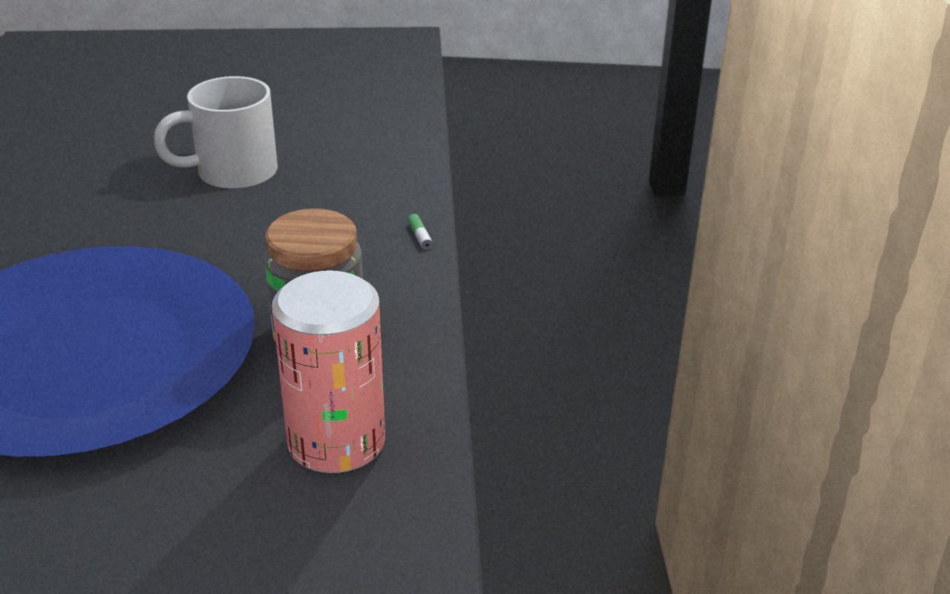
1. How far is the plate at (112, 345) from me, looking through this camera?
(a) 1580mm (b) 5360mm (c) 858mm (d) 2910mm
(c)
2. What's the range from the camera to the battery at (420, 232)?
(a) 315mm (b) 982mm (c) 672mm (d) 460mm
(b)
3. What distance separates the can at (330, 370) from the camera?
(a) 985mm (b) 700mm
(b)
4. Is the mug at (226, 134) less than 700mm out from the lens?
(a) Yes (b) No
(b)
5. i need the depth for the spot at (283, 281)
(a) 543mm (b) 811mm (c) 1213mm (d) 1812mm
(b)
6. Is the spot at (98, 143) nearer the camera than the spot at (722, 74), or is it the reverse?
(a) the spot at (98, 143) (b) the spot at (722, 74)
(a)
